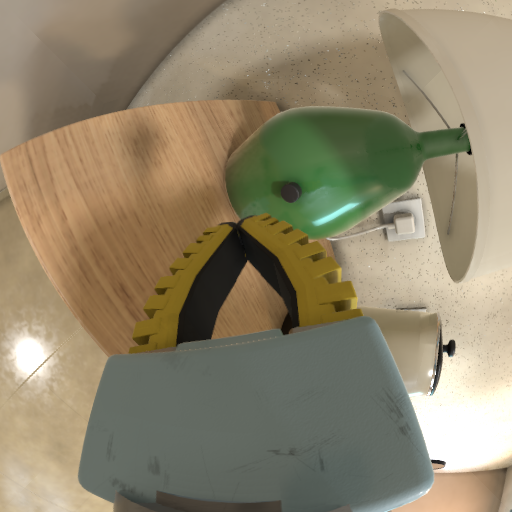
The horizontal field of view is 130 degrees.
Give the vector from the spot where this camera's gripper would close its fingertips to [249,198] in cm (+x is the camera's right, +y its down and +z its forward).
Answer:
(0.2, -4.8, 7.9)

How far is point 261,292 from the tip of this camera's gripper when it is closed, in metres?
0.153

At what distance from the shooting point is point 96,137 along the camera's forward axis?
0.444 feet

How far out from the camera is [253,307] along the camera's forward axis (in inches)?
10.52

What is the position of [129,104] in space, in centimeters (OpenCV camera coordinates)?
(-43.4, -52.0, 56.6)

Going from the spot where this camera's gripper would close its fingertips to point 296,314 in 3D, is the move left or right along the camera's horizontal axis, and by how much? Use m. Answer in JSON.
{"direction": "right", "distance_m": 0.021}

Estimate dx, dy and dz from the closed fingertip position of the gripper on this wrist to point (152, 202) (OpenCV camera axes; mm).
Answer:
(-82, -37, 38)

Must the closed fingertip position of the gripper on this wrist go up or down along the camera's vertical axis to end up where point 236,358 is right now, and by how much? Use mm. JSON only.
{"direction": "down", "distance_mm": 33}

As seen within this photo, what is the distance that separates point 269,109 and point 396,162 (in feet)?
0.945

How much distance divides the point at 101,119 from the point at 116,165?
0.048 m

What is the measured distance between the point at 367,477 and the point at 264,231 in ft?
0.344

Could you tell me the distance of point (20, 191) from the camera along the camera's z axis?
0.090 metres

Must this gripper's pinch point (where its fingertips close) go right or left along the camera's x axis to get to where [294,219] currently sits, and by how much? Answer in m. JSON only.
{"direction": "right", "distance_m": 0.043}

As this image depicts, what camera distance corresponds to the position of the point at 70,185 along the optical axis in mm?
122

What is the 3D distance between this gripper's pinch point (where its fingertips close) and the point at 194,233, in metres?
0.089

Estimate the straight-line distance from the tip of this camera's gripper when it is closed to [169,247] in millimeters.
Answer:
84

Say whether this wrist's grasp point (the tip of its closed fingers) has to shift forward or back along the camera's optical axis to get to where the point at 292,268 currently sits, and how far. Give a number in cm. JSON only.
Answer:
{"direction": "back", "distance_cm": 5.4}

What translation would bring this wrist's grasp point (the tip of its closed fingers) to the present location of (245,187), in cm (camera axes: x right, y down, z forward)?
(-0.2, -5.8, 7.6)

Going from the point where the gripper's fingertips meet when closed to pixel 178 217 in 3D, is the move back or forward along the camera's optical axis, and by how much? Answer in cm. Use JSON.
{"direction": "forward", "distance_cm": 5.9}

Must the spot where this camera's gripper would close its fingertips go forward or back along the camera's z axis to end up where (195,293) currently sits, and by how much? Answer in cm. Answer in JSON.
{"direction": "back", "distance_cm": 4.7}
